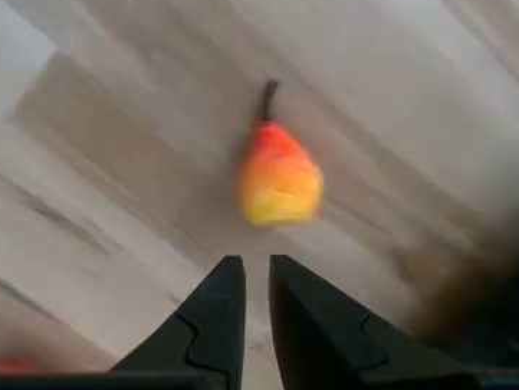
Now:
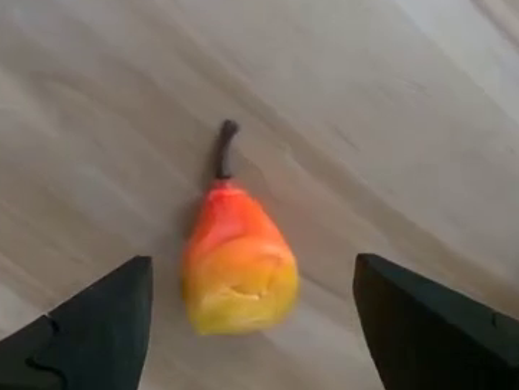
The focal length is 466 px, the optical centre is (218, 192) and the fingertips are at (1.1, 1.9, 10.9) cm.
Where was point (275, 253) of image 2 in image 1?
[306, 167]
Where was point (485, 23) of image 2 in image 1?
[453, 18]
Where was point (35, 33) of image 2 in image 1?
[141, 15]
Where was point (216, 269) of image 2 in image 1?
[265, 177]
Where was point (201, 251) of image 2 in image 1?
[255, 165]
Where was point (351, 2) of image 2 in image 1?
out of view
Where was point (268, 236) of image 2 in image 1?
[300, 157]
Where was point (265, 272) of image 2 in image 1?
[298, 179]
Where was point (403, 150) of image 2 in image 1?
[394, 105]
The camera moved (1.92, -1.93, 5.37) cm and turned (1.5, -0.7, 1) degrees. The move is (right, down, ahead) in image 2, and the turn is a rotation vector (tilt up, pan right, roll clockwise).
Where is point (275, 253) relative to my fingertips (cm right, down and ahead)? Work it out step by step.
Same point in image 1: (306, 167)
Lens distortion: small
Corrected for the turn = (306, 167) rotated by (-1.5, 0.7, -1) degrees = (311, 178)
Shift in y = 178 - 253 = -75 px
Pixels from centre = 178 - 192 = -14 px
Depth = (focal length × move down - pixels from centre × move ahead) / shift = (466 × (-1.93) - (-14) × 5.37) / (-75) = (-899.38 - (-75.18)) / (-75) = -824.2 / (-75) = 11.0 cm
Right of the camera = (x - centre x) × depth / focal length = (275 - 218) × 11.0 / 466 = 1.3 cm
Down from the camera = (y - centre y) × depth / focal length = (253 - 192) × 11.0 / 466 = 1.4 cm
From the fingertips = (right, down, depth) - fingertips = (1.3, 1.4, 11.0) - (1.1, 1.9, 10.9) = (0.2, -0.5, 0.1) cm
Between the fingers? yes
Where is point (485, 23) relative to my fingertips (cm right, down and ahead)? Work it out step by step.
Same point in image 1: (453, 18)
Lens distortion: small
Corrected for the turn = (453, 18) rotated by (-1.5, 0.7, -1) degrees = (455, 27)
Shift in x = 455 - 485 = -30 px
Pixels from centre = 455 - 218 = 237 px
Depth = (focal length × move right - pixels from centre × move ahead) / shift = (466 × 1.92 - 237 × 5.37) / (-30) = (894.72 - 1272.69) / (-30) = -377.97 / (-30) = 12.6 cm
Right of the camera = (x - centre x) × depth / focal length = (485 - 218) × 12.6 / 466 = 7.2 cm
Down from the camera = (y - centre y) × depth / focal length = (23 - 192) × 12.6 / 466 = -4.6 cm
From the fingertips = (right, down, depth) - fingertips = (7.2, -4.6, 12.6) - (1.1, 1.9, 10.9) = (6.1, -6.5, 1.7) cm
Between the fingers? no
